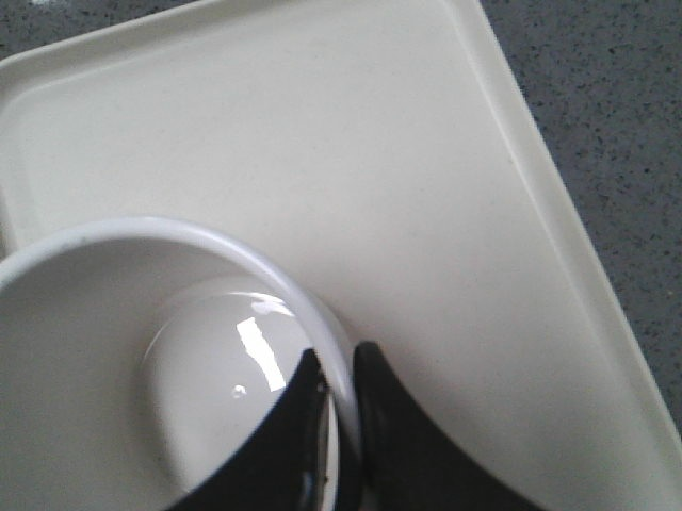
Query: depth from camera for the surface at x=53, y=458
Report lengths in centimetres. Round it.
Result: ~14 centimetres
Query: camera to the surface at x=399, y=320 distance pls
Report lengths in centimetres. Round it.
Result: ~21 centimetres
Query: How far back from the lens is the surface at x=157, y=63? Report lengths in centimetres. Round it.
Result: ~22 centimetres
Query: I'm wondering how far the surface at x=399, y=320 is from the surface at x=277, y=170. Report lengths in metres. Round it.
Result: ~0.08 metres
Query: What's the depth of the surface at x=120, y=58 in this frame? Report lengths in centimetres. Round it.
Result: ~22 centimetres
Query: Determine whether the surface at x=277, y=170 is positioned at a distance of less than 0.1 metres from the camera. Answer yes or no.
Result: no
